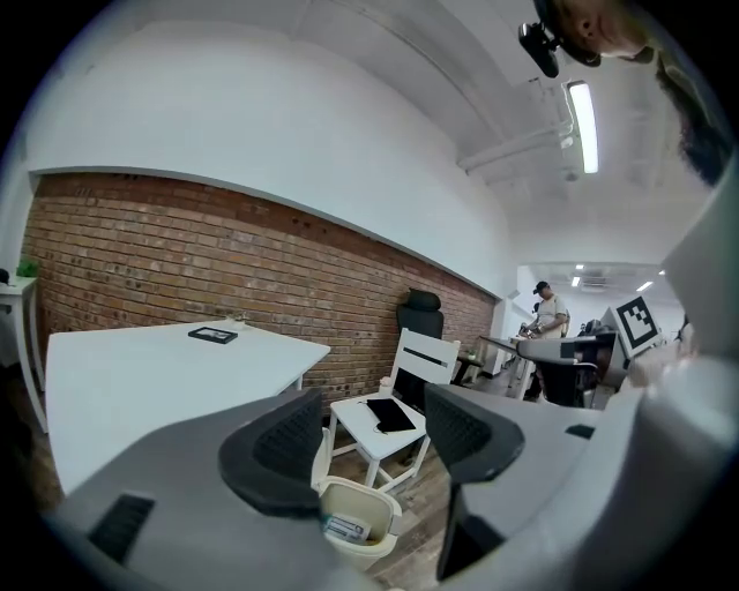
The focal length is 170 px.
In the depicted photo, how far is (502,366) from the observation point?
3031mm

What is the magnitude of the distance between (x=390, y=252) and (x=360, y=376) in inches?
38.43

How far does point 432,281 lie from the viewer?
1.605m

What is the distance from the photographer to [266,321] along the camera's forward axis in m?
0.871

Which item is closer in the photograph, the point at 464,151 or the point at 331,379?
the point at 331,379

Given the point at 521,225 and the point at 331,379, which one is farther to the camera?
the point at 521,225

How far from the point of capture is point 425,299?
1.346 m

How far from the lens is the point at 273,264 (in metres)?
0.873

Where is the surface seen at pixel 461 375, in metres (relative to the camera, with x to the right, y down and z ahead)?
(0.686, 0.595, 1.191)

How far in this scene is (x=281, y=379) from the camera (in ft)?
1.235

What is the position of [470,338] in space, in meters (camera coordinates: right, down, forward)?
(1.338, 0.547, 2.153)

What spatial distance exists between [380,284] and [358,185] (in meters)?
0.692

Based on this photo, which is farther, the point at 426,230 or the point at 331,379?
the point at 426,230

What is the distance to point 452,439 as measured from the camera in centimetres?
6.4

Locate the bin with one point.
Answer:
[373,508]

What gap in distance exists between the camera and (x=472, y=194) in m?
1.759

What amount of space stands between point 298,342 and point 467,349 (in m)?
2.208

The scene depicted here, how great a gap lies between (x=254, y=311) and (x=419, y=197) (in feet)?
4.617
